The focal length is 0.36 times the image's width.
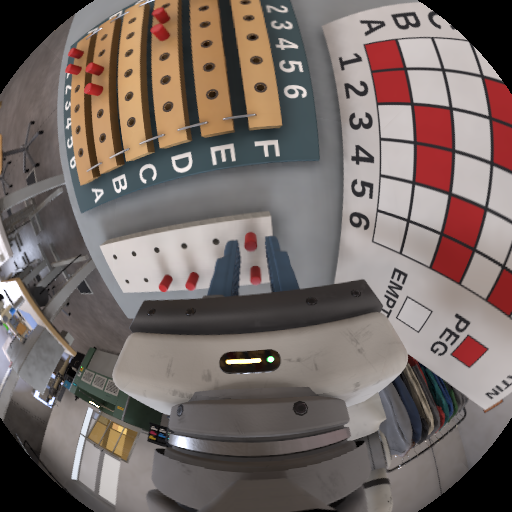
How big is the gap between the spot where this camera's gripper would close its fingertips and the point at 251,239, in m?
0.007

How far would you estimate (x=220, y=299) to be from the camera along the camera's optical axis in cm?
7.7

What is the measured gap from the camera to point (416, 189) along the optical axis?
0.101 m

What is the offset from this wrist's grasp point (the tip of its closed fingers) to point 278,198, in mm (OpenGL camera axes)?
(26, 52, -16)

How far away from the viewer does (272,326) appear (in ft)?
0.203

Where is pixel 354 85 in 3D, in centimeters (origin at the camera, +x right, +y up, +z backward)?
(9.1, 15.7, -9.7)

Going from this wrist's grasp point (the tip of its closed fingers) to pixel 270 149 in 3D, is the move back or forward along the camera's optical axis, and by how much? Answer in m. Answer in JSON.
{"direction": "back", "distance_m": 0.019}

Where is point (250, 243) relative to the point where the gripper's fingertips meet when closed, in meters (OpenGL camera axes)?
(-0.002, 0.004, 0.000)

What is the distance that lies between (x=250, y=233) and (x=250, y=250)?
0.019 metres

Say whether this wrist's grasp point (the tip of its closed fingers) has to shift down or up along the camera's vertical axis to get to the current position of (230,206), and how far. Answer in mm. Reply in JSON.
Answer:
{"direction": "up", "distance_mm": 44}

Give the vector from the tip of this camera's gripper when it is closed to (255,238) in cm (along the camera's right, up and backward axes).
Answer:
(0.3, 0.9, -0.7)

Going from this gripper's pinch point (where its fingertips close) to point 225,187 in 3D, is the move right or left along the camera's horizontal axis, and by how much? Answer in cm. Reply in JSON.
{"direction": "left", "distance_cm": 2.8}

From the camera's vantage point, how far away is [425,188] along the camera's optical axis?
0.093 metres

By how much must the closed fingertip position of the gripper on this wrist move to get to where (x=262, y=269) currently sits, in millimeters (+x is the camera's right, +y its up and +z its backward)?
(10, -22, -38)

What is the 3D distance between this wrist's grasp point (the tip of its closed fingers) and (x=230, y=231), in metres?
0.031

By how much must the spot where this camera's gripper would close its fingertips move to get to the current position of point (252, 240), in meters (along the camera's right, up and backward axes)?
(0.000, 0.006, 0.001)

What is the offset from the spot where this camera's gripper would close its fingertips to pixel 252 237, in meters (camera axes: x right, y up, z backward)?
(0.000, 0.010, -0.004)

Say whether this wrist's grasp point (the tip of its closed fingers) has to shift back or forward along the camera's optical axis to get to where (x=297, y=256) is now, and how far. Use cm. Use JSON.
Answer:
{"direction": "forward", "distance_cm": 5.2}
